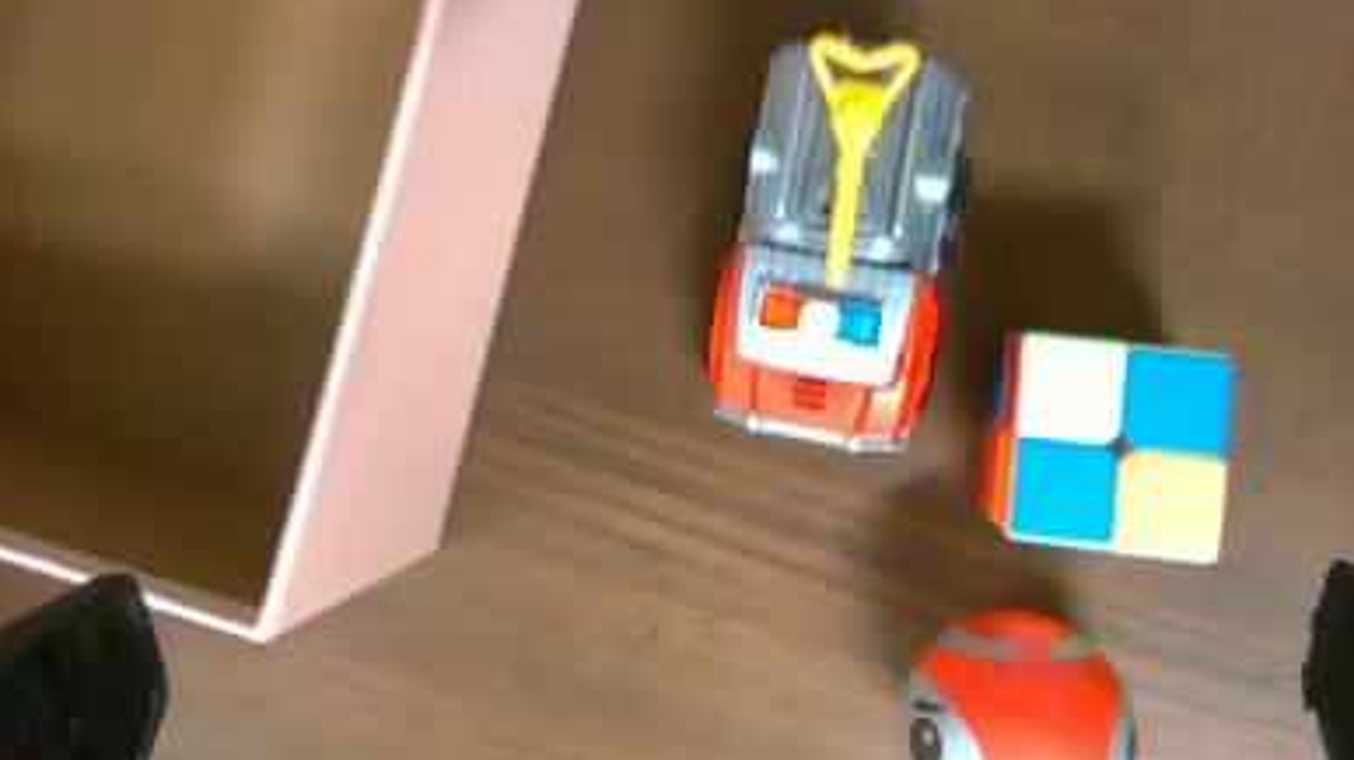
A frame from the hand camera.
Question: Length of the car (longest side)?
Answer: 4.0 inches

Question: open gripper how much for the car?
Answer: 2.0 inches

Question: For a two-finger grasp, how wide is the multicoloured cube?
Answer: 2.1 inches

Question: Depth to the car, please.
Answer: 10.4 inches

